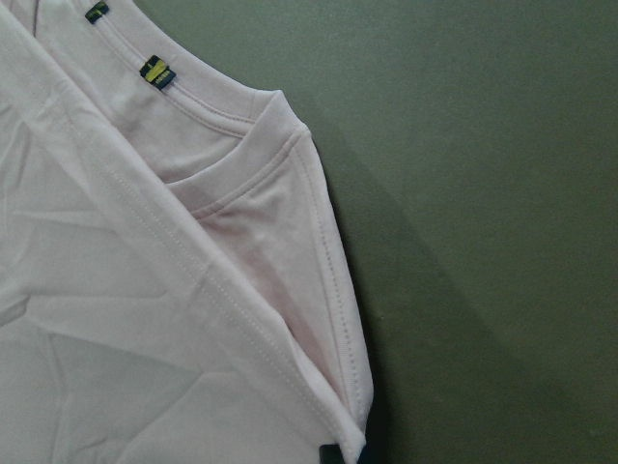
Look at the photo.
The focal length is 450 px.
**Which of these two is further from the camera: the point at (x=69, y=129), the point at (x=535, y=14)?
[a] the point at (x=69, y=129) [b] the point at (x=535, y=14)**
a

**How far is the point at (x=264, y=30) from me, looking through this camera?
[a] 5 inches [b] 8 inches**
b

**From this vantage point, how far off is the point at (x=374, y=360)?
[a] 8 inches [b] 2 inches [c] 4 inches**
a

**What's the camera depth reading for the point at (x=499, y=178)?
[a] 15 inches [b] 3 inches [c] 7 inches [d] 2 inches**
c

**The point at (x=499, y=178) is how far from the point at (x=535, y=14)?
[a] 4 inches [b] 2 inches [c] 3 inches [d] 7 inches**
c

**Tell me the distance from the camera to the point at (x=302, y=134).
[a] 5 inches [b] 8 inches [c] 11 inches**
b

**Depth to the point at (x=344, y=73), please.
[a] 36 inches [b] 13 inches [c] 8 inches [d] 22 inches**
c

